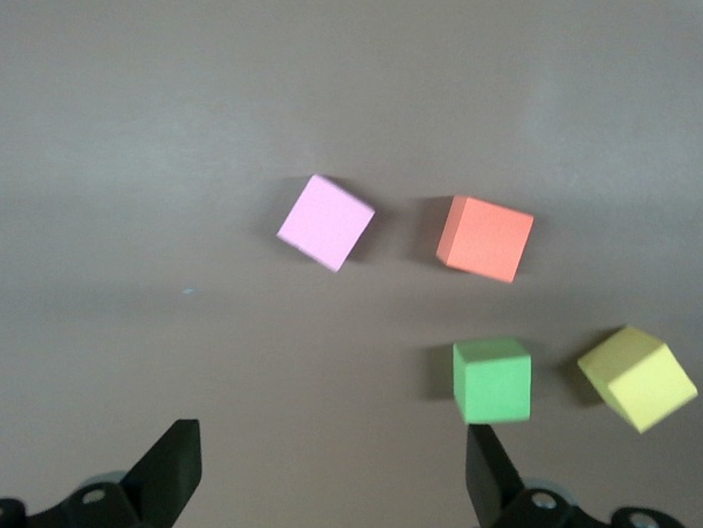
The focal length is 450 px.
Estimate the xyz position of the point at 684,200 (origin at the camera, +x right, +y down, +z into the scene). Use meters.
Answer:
(0.325, -0.062, 0.431)

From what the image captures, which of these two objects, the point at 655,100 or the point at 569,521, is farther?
the point at 655,100

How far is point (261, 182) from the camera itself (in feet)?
1.441

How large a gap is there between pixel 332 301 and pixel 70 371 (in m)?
0.287

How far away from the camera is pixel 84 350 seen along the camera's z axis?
47.3 centimetres

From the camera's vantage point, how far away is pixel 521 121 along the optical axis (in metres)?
0.423

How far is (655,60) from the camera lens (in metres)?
0.411

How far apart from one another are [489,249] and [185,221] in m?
0.289

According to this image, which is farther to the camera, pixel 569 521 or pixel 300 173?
pixel 300 173

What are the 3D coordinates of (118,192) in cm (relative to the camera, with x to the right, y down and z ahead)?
(-22.6, -6.9, 44.4)

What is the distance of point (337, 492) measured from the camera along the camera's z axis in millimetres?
494

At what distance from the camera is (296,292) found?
1.499ft

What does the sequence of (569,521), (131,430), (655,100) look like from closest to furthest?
1. (569,521)
2. (655,100)
3. (131,430)

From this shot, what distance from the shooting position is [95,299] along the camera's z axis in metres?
0.463

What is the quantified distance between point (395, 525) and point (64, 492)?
370mm

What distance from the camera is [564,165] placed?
429 mm

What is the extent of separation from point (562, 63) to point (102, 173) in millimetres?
445

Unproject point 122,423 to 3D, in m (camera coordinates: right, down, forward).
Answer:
(-0.246, 0.171, 0.486)

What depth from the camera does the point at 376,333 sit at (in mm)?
462

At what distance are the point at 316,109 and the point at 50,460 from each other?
18.54 inches

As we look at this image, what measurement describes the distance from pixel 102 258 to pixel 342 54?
1.003 feet

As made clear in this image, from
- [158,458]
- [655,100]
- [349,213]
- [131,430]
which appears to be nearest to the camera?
[158,458]

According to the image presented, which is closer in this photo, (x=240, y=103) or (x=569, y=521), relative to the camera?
(x=569, y=521)
